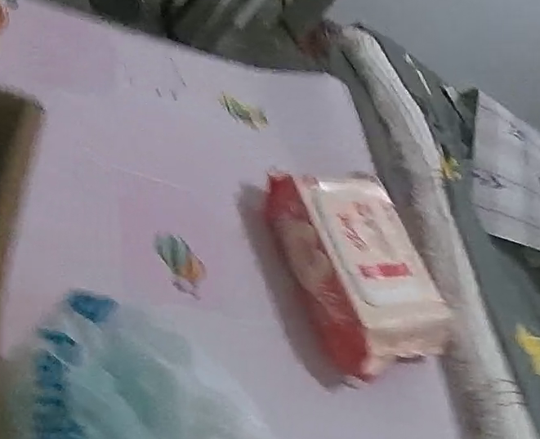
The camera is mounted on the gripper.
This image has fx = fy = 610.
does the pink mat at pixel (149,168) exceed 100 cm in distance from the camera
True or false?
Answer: false
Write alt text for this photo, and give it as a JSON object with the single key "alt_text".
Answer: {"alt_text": "A blurry, tilted view of a red and cream packet on a pale pink surface with small colourful prints, with a translucent bag with blue markings in the lower left."}
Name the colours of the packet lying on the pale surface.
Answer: Red and cream
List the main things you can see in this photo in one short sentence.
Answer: A packet, a translucent plastic bag, a pale pink surface with small printed pictures, a rolled or padded white edge, and a patterned white sheet or cloth are in view.
